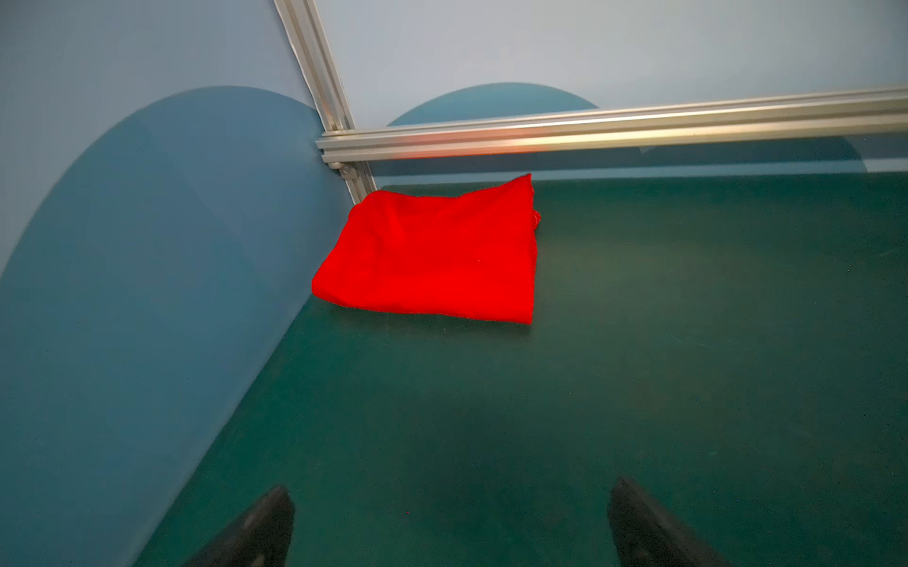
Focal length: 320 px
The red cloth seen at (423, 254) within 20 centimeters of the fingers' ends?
no
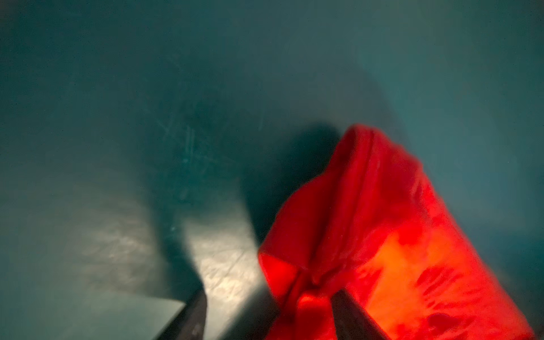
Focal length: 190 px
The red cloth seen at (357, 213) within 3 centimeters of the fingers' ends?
no
